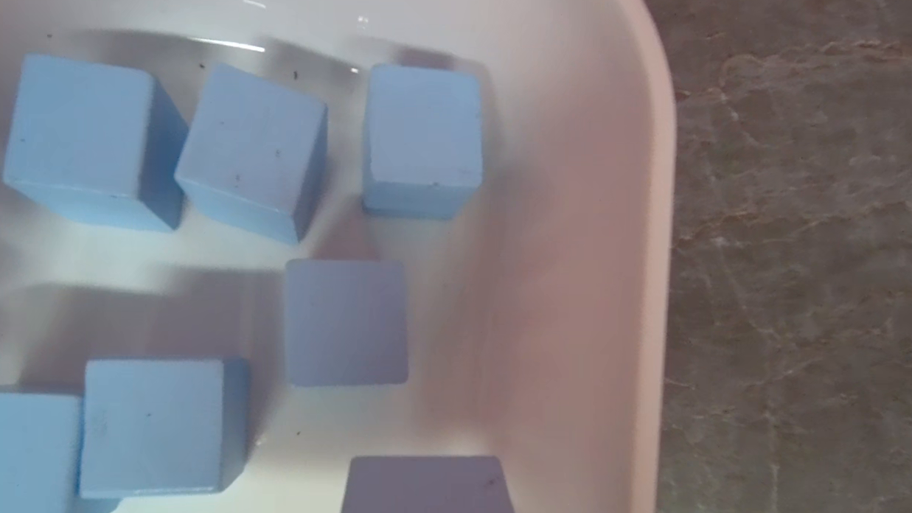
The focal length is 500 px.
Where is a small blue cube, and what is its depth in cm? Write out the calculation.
Position in the image: (425, 105)
Opposite edges: (363, 138), (482, 145)
Size in pixels = sqrt((482 - 363)^2 + (145 - 138)^2) = 119 px
Real size ≈ 3.2 cm
Distance = focal length * real size / size in pixels = 500 * 3.2 / 119 = 13.4 cm
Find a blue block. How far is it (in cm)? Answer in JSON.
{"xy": [96, 130], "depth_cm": 11.6}
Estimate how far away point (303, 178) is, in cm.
12.4
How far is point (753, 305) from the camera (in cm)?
18.2
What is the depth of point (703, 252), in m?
0.180
